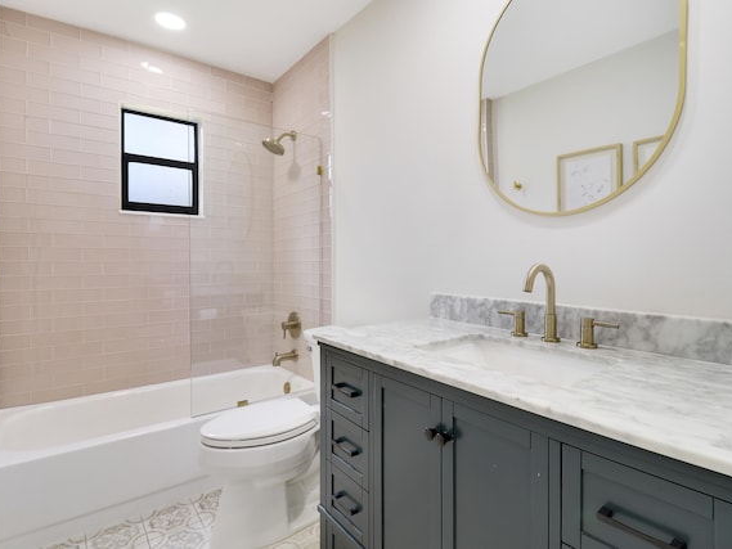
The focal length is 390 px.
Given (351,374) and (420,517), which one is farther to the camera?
(351,374)

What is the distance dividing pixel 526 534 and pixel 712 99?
1159 millimetres

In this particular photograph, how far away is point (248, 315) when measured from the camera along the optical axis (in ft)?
8.91

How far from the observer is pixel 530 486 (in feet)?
2.56

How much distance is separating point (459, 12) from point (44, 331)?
288 centimetres

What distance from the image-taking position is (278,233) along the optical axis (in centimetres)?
291

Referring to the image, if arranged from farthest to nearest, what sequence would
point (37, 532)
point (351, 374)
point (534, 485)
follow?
1. point (37, 532)
2. point (351, 374)
3. point (534, 485)

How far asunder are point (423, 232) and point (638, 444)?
1337mm

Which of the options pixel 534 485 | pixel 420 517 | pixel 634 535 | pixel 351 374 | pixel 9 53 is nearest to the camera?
pixel 634 535

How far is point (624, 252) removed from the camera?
1.18 meters

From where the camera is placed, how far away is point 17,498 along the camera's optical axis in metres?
1.72

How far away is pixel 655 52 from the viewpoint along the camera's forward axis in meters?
1.10

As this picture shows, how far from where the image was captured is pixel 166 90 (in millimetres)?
2797

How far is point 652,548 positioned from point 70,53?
346cm

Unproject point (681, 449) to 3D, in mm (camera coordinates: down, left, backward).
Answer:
(247, -445, -546)

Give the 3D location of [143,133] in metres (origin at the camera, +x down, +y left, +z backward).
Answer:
(-0.99, 1.55, -2.79)

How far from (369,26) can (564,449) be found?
2.26 metres

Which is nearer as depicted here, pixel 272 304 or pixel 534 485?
pixel 534 485

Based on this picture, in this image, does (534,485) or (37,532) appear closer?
(534,485)

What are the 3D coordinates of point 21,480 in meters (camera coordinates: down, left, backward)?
(0.88, 1.47, -1.72)

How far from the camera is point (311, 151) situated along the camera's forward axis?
271 centimetres

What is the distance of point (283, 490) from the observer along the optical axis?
1844mm

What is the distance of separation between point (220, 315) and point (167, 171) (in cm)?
113
